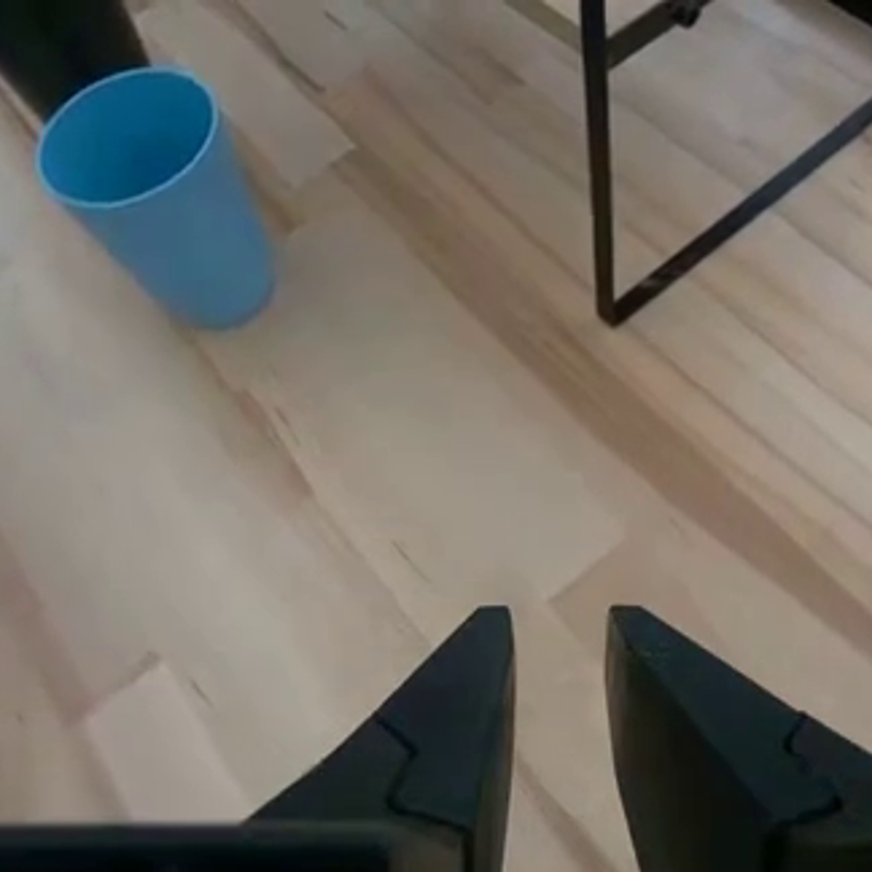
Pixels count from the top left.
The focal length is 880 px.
If the image were flipped top-to-bottom, would the light-blue cup at (133, 157) lie to the right or left of the black frame bar at (606, 49)?

left

Pulling the black frame bar at (606, 49) toward the side edge of the photo it's closest to: left or right?

right

Would rotating the camera to the right push the light-blue cup at (133, 157) further from the centre of view?

yes

